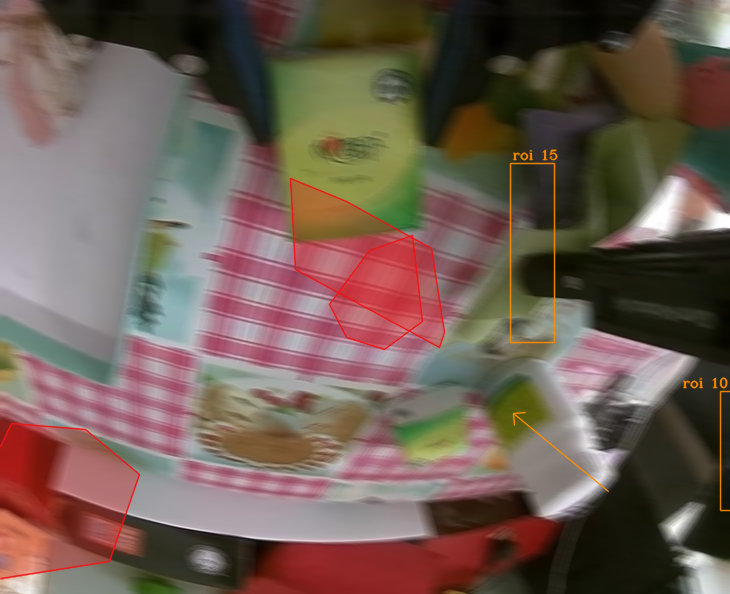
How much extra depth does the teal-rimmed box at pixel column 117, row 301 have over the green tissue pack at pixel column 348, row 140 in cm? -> about 5.0 centimetres
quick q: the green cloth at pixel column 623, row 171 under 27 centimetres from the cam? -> yes
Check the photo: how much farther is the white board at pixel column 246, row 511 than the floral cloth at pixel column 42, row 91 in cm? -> about 25.1 centimetres
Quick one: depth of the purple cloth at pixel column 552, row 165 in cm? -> about 13.2 centimetres
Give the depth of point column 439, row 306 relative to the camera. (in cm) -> about 19.7 centimetres
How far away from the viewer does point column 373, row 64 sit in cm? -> about 9.5 centimetres
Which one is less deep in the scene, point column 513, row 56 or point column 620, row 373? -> point column 513, row 56
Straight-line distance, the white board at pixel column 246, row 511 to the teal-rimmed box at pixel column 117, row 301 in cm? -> about 27.0 centimetres
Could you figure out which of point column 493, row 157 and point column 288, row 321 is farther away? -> point column 288, row 321
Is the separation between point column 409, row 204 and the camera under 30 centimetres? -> yes
